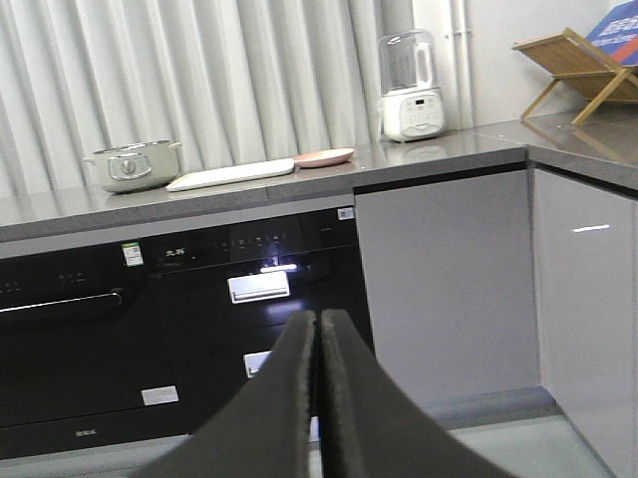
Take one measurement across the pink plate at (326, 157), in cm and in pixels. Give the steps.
Real span ≈ 17.7 cm
Edges: (294, 161), (352, 155)
Span in the image = √((352 - 294)² + (161 - 155)²) = 58 px
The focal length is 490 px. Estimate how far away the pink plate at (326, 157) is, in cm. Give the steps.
Depth = focal length · real span / span in the image = 490 · 17.7 / 58 = 149.5 cm
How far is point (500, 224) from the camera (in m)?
1.35
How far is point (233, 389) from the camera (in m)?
1.48
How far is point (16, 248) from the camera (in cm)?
134.0
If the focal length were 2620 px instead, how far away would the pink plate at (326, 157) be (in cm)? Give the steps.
Depth = focal length · real span / span in the image = 2620 · 17.7 / 58 = 799.6 cm
